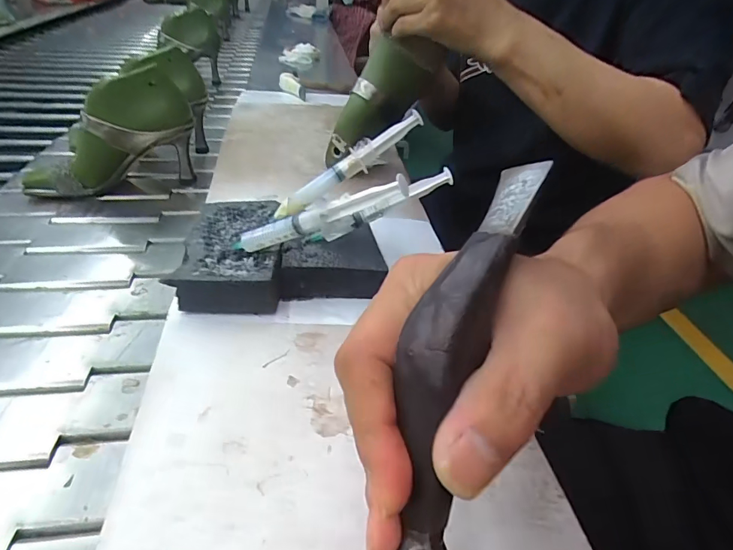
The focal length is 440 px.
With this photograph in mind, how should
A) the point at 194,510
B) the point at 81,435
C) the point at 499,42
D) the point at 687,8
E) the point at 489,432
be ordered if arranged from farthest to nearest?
1. the point at 687,8
2. the point at 499,42
3. the point at 81,435
4. the point at 194,510
5. the point at 489,432

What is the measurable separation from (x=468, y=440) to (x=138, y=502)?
0.650 ft

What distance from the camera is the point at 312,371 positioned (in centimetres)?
30.9

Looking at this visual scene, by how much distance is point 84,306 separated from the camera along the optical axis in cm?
42.0

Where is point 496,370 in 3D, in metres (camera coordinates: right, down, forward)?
(0.041, 0.030, 0.137)

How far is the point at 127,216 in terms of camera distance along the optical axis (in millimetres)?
560

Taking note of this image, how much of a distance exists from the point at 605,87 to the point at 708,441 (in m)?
0.37

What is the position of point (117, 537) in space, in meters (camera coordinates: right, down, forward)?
(-0.125, 0.132, 0.218)

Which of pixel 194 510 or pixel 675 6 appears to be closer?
pixel 194 510

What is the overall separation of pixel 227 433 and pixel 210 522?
5.1cm

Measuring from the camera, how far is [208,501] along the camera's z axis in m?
0.23

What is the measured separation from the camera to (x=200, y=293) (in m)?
0.33

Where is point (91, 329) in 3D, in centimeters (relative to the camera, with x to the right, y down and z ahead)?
(-25.1, 4.9, 39.7)

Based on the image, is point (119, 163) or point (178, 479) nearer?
point (178, 479)

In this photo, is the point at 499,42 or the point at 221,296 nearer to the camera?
the point at 221,296

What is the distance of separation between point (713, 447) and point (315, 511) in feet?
1.37

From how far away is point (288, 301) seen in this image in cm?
36.3

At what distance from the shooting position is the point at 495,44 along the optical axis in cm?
42.8

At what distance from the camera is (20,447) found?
305 millimetres

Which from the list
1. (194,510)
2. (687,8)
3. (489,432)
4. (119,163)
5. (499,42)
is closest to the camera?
(489,432)

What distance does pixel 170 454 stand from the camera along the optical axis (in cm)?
25.3

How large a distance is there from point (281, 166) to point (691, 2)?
506 millimetres

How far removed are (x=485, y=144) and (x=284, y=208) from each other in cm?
53.5
